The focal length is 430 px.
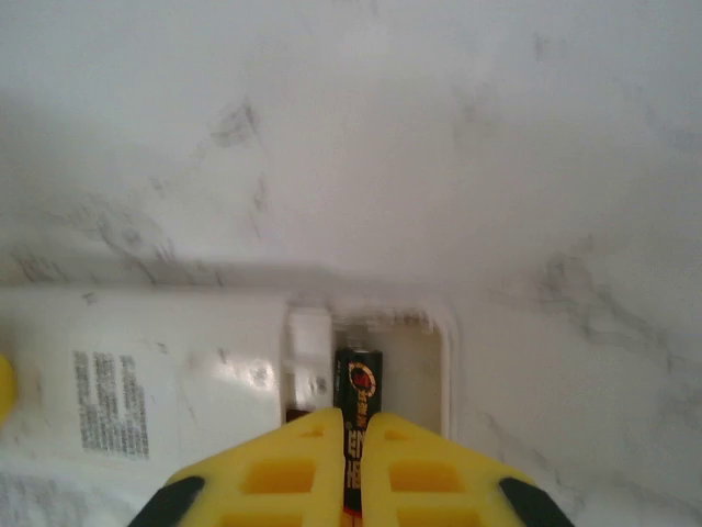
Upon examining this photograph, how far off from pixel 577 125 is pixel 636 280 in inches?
1.33

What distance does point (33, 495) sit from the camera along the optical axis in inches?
5.51

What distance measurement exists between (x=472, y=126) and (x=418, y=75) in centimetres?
1.7

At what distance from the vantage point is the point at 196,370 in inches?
3.90

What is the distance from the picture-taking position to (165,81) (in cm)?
11.4

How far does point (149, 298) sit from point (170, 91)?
5.5 centimetres

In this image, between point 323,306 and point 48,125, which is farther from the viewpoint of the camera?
point 48,125

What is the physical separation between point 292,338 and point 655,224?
0.258ft

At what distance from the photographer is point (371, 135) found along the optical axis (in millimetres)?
100

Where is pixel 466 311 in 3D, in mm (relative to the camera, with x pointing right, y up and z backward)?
(26, -10, -97)

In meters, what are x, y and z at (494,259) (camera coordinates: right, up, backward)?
(0.031, 0.002, -0.094)

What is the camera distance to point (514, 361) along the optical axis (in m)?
0.095

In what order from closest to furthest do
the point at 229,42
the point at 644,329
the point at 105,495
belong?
the point at 644,329 < the point at 229,42 < the point at 105,495

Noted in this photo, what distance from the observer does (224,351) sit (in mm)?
98

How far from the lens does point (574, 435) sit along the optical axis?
0.303 ft

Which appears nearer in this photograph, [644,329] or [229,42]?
[644,329]

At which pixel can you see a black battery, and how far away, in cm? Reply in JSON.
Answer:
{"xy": [357, 390], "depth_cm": 9.5}

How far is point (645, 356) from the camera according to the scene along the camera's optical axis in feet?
0.287
